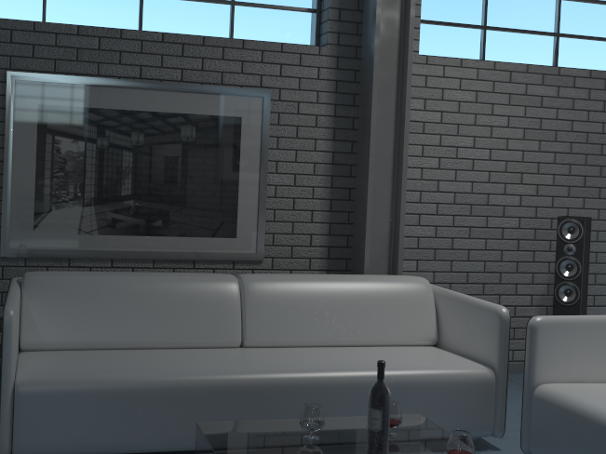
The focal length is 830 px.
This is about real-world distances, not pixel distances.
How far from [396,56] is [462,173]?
2.99 ft

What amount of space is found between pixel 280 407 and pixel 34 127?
6.89 ft

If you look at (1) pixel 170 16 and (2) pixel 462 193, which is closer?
(1) pixel 170 16

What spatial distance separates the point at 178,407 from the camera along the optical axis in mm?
3399

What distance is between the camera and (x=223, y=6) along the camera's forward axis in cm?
492

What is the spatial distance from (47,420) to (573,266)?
3207mm

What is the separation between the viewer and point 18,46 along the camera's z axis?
14.4ft

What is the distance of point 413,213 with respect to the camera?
5.18 metres

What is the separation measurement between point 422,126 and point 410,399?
2017 mm

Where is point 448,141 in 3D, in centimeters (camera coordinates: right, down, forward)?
(91, -54, 522)

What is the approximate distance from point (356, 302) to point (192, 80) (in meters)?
1.59

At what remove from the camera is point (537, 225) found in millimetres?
5460

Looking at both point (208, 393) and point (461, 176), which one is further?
point (461, 176)

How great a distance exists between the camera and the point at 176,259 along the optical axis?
15.5 feet

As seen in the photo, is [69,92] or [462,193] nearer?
[69,92]

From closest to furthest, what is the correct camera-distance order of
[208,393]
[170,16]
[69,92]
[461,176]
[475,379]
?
[208,393] → [475,379] → [69,92] → [170,16] → [461,176]

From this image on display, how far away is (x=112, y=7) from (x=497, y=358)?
2.88 meters

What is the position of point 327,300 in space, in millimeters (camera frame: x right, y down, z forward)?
(121, 375, 4224)

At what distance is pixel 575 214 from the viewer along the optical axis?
5.54 meters

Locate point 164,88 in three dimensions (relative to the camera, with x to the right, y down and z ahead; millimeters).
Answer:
(-789, -786, 4634)

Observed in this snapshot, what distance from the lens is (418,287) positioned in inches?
174

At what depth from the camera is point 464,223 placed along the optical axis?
530 cm

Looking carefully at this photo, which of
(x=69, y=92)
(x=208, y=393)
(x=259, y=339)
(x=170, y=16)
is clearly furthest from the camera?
(x=170, y=16)
